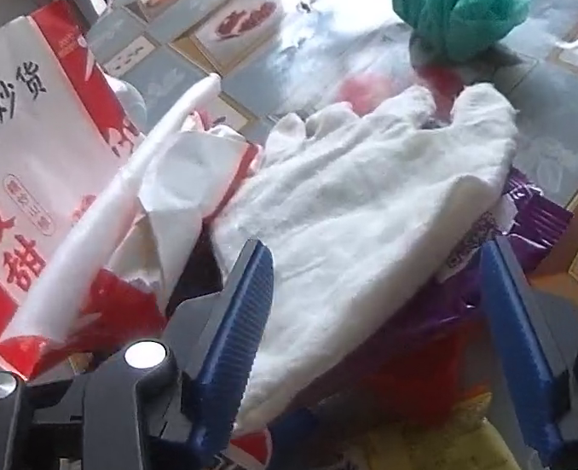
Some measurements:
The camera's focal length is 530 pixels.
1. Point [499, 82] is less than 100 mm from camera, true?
No
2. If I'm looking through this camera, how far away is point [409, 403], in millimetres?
194 mm
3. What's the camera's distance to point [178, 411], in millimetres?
80 mm
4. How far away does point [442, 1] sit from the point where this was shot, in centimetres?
29.8 cm
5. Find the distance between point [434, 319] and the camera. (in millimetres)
153 mm
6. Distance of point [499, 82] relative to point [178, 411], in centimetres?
28.6 cm
